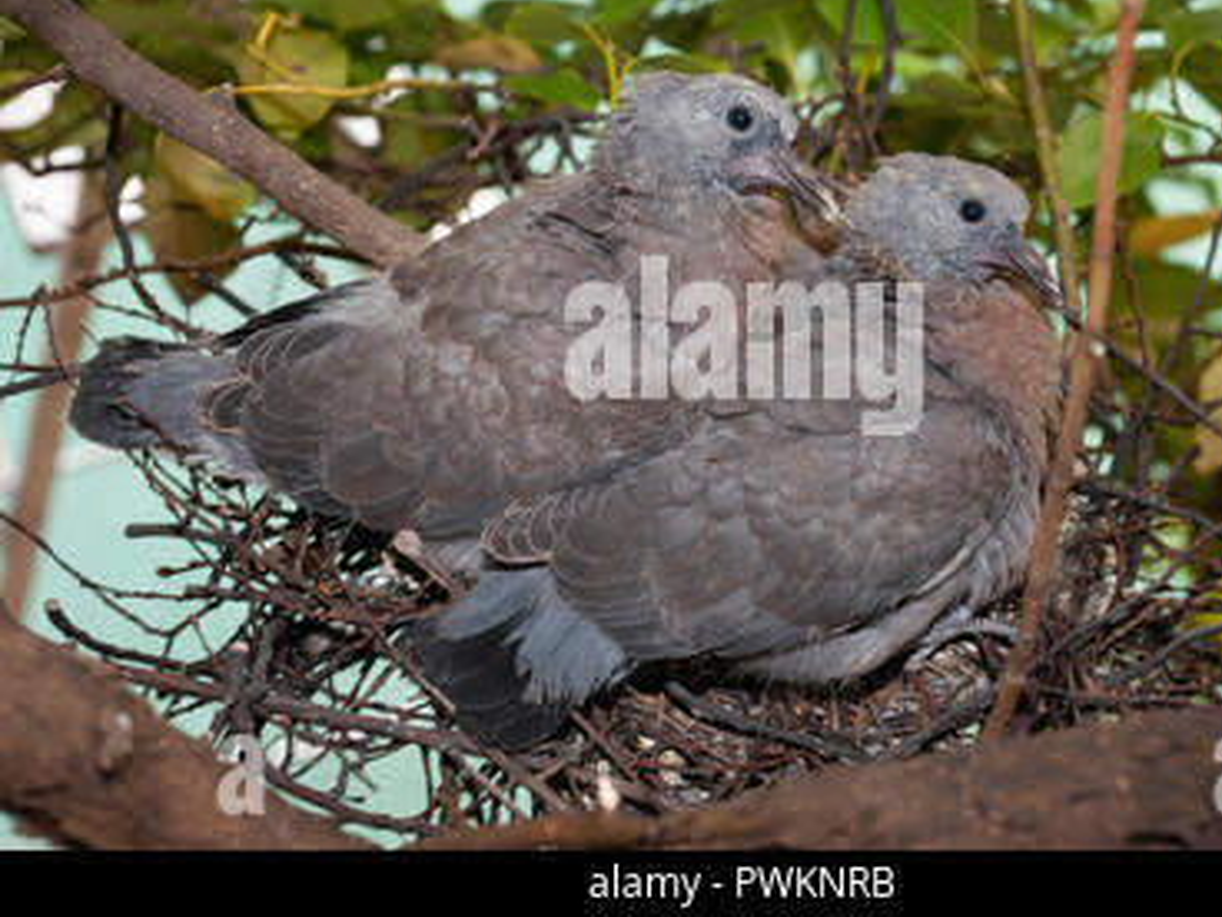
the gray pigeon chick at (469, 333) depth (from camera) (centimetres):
52.2
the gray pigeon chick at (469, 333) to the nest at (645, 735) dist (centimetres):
10.0
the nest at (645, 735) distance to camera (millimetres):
526
